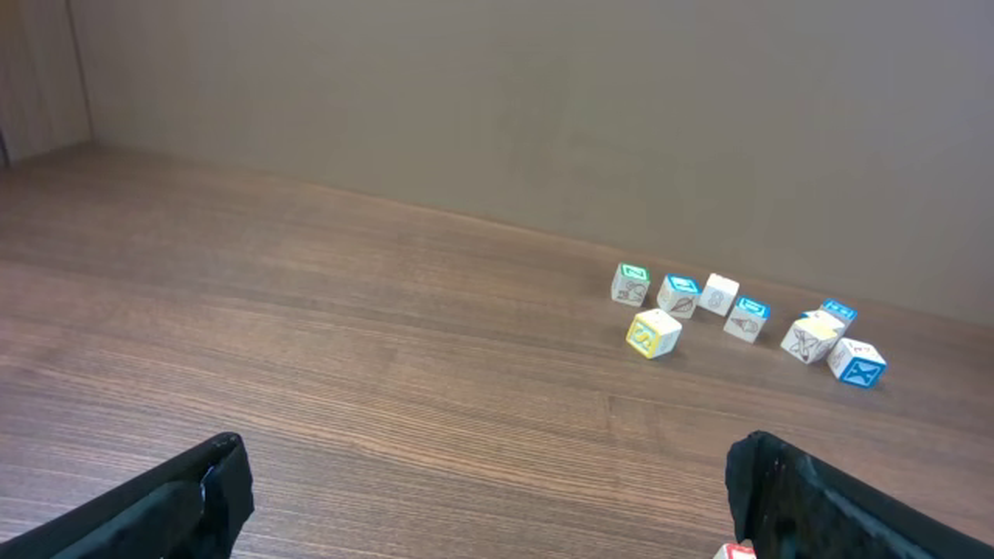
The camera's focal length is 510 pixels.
Relative to the gripper, the baseball cube at [677, 295] is on the right.
The horizontal offset in the image from the tool tip to the tree cube at [654, 333] is 5 inches right.
The axial distance from the jaws to the tree cube at [654, 333] is 12 inches.
